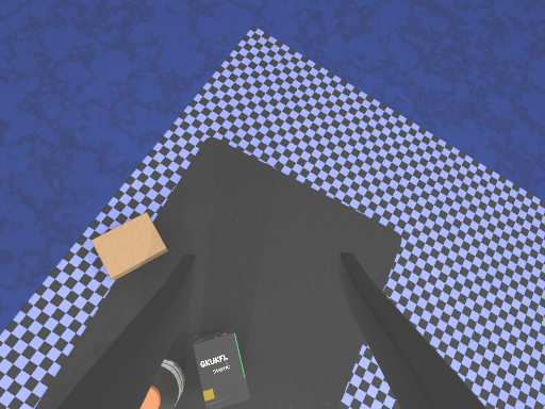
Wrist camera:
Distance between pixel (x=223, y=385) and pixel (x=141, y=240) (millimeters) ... 250 mm
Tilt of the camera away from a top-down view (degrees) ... 19°
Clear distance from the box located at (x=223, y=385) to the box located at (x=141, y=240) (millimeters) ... 132 mm
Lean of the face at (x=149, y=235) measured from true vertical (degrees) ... 90°
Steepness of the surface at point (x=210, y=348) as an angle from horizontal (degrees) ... 0°
